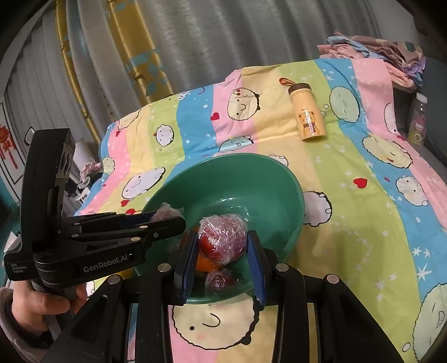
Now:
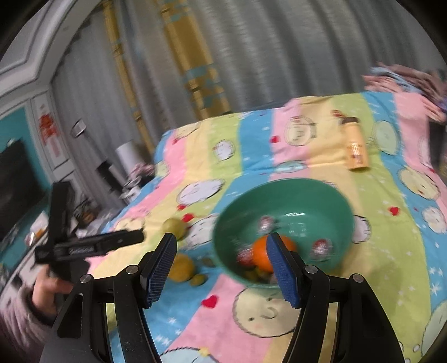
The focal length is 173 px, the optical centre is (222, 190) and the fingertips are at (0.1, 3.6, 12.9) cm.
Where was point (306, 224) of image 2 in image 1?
[251, 207]
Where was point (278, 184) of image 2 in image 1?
[216, 162]
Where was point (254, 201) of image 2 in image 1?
[190, 186]
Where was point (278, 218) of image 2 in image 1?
[218, 203]
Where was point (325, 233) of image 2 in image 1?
[273, 217]
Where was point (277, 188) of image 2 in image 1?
[215, 168]
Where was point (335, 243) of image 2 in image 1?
[285, 228]
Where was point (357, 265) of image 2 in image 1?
[320, 253]
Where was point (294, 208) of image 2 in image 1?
[236, 190]
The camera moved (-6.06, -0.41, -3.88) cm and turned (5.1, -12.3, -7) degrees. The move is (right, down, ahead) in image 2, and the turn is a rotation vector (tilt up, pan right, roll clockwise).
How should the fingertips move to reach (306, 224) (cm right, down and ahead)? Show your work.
In image 1: (251, 207)
Lens distortion: too large to triangulate
Estimated depth ≈ 27.5 cm
Right of the camera ≈ 15.0 cm
Down from the camera ≈ 5.9 cm
From the fingertips = (right, down, depth) - fingertips = (15.0, 5.9, 27.5) - (0.1, 3.6, 12.9) = (14.9, 2.3, 14.6) cm
Would the fingertips close on that exact spot? no
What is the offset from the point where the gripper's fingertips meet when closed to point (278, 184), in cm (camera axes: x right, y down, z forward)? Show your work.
In image 1: (216, 162)
Lens distortion: too large to triangulate
Estimated depth ≈ 30.1 cm
Right of the camera ≈ 10.2 cm
Down from the camera ≈ -1.2 cm
From the fingertips = (right, down, depth) - fingertips = (10.2, -1.2, 30.1) - (0.1, 3.6, 12.9) = (10.1, -4.8, 17.2) cm
Would the fingertips close on that exact spot? no
